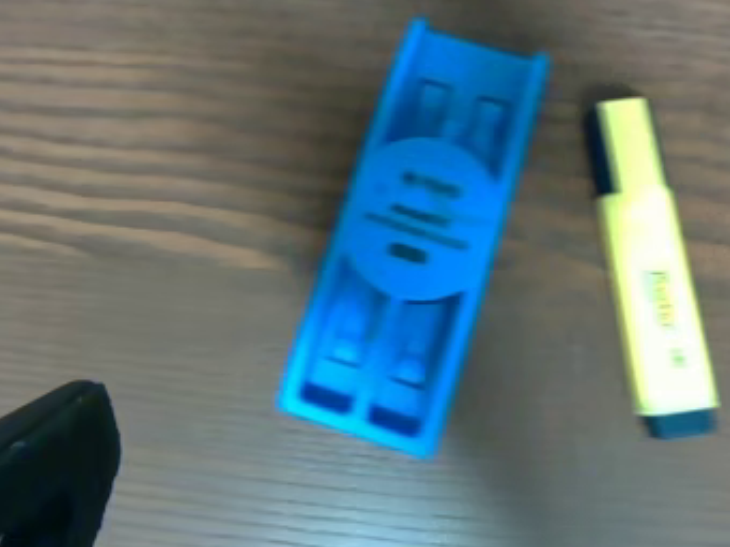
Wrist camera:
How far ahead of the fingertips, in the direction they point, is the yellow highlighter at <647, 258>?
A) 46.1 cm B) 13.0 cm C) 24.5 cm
B
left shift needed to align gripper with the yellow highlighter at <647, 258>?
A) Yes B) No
B
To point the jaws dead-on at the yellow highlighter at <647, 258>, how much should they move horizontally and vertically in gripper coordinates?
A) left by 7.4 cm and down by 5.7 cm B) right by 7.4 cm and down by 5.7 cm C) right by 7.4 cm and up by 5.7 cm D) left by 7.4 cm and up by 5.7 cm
B
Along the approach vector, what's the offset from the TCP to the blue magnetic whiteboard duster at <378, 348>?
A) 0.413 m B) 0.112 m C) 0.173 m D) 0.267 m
B
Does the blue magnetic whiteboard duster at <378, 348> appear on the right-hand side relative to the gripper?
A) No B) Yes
A
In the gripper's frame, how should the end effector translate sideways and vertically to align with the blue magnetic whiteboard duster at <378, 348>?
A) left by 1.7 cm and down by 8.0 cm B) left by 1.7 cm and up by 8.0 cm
A
